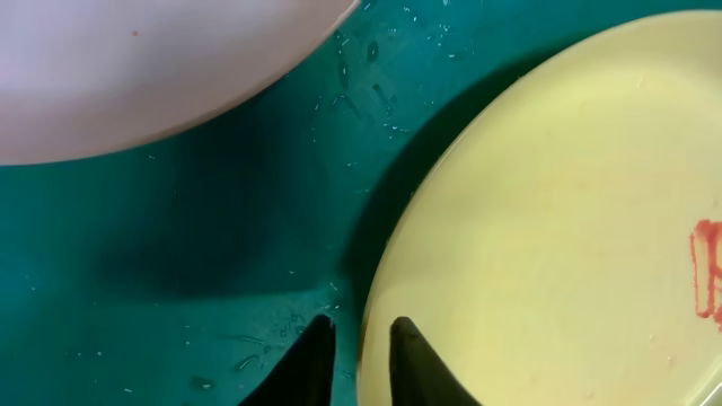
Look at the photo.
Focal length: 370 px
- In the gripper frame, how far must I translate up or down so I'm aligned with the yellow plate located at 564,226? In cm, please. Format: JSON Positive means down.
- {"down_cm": -1.2}
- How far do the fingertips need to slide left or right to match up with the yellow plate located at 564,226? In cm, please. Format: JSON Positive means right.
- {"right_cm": 6.8}
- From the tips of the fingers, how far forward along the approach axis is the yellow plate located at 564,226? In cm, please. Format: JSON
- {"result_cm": 3.5}
